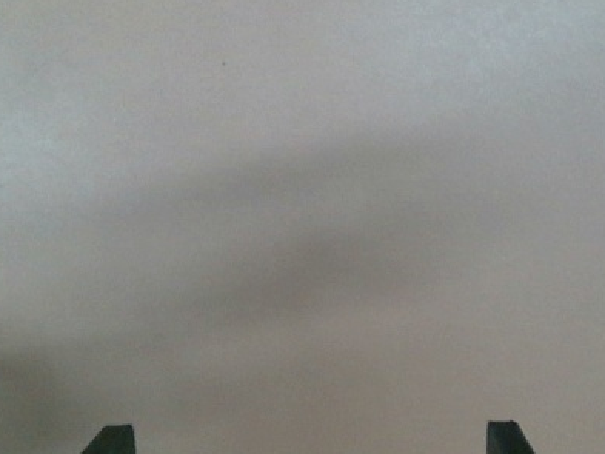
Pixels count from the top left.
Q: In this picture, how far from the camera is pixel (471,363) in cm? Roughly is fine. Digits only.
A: 55
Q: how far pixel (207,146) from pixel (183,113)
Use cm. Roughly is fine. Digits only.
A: 4
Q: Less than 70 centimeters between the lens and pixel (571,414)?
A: Yes
